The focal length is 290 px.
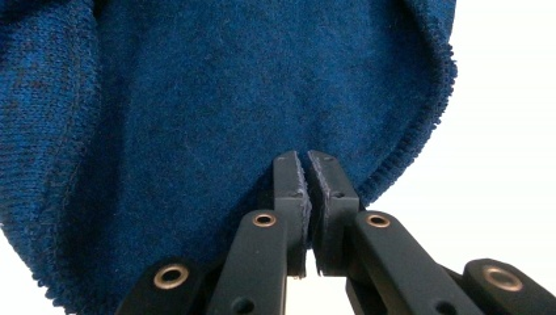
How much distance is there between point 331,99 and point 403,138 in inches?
1.39

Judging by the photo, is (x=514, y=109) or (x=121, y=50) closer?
(x=121, y=50)

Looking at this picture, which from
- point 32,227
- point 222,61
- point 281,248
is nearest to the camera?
point 281,248

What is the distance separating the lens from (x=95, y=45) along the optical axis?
9.6 cm

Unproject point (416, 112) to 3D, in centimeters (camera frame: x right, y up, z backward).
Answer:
(5.9, 1.9, -12.1)

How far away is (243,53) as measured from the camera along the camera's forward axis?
4.24 inches

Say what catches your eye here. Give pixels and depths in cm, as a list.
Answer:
- knit [228,85]: 10.7 cm

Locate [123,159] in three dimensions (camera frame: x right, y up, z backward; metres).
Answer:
(-0.055, -0.001, -0.102)

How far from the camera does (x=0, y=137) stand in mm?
83

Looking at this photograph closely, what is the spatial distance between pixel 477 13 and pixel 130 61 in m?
0.184

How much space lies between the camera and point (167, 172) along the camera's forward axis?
0.105m

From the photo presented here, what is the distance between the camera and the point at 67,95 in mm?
91

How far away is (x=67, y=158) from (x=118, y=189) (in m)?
0.019

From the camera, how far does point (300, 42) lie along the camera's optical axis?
115 mm

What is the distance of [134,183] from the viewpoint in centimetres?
10.3

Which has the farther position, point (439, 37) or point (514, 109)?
point (514, 109)

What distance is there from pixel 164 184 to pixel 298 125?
56mm

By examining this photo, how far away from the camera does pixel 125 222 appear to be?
0.333 ft
